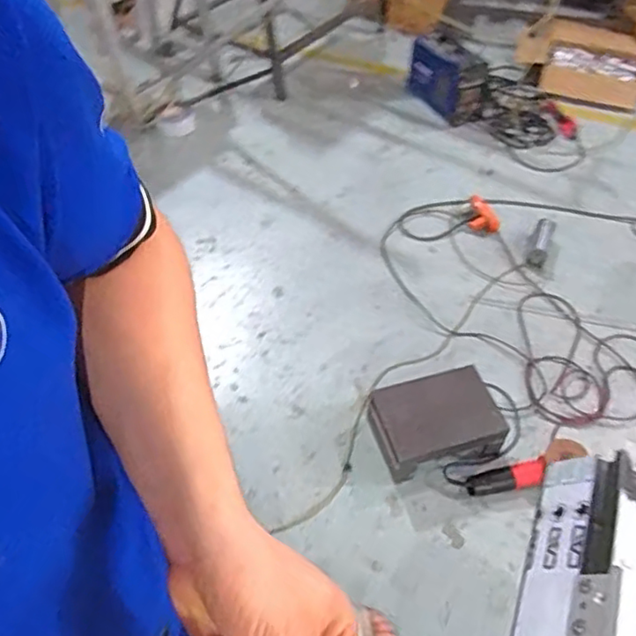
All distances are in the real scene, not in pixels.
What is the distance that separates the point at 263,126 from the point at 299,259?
80.9 cm

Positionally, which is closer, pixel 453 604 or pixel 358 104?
pixel 453 604

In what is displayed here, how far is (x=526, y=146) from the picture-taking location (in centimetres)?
237.3

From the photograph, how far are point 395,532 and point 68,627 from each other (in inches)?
46.25

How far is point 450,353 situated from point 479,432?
0.36m

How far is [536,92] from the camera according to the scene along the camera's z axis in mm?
2541

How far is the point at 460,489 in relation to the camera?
147.4cm

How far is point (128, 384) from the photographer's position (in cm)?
37.1

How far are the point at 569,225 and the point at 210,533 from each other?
80.59 inches

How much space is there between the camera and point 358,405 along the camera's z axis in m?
1.63

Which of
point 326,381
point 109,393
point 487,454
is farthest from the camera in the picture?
point 326,381

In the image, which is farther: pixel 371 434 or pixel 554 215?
pixel 554 215

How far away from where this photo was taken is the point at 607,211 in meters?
2.19

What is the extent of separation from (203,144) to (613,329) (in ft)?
5.31

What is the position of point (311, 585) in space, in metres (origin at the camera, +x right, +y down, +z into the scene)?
(-0.003, 0.141, 0.322)

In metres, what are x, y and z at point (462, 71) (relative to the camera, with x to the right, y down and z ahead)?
(0.565, -0.966, 2.400)

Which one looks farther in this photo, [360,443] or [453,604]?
[360,443]

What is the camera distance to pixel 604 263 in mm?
2036

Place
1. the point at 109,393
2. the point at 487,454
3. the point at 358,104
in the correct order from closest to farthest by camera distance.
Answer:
1. the point at 109,393
2. the point at 487,454
3. the point at 358,104

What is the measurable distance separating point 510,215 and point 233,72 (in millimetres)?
1430

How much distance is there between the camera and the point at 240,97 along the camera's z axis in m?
2.75

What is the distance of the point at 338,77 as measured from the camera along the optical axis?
274.8 cm

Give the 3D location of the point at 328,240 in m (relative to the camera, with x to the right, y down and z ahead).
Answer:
(0.034, -0.265, 2.082)
